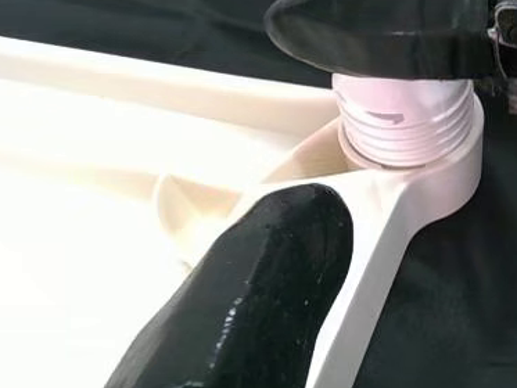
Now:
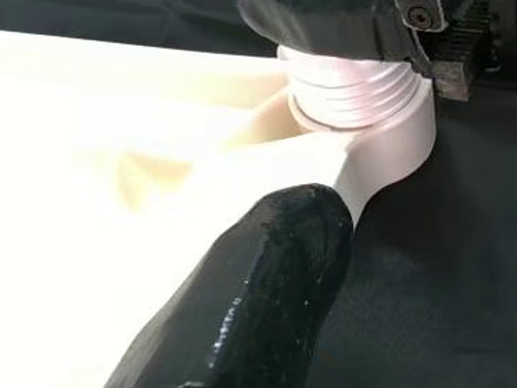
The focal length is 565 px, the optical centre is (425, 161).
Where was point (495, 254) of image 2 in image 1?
[516, 270]
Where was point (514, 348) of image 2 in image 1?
out of view
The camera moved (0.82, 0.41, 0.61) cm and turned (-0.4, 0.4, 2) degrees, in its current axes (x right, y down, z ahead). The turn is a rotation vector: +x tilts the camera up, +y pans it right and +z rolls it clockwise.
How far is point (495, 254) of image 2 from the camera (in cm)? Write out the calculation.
In image 1: (516, 270)
Lens distortion: small
With the camera's turn undone = (516, 270) rotated by (0.4, -0.4, -2) degrees = (516, 263)
Parallax in x = 516 - 495 = 21 px
Pixels from centre = 516 - 425 = 91 px
Depth = (focal length × move right - pixels from centre × move ahead) / parallax = (565 × 0.82 - 91 × 0.61) / 21 = (463.3 - 55.51) / 21 = 407.79 / 21 = 19.4 cm
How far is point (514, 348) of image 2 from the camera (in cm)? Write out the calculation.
In image 1: out of view, so can't triangulate
Estimated depth ≈ 16.8 cm
